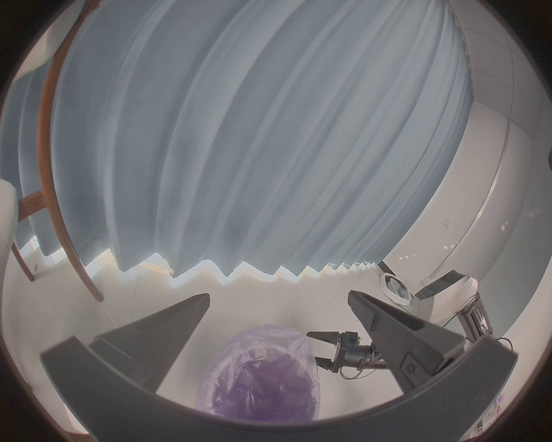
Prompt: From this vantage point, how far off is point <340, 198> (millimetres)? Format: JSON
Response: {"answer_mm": 599}

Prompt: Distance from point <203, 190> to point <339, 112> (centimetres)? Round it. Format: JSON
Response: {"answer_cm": 47}

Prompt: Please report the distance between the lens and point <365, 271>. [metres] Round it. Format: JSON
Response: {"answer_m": 1.28}

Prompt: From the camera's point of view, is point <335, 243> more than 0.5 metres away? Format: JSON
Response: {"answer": true}

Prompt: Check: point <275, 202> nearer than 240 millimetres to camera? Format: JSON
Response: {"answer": false}

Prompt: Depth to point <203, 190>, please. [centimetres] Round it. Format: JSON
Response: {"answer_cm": 36}

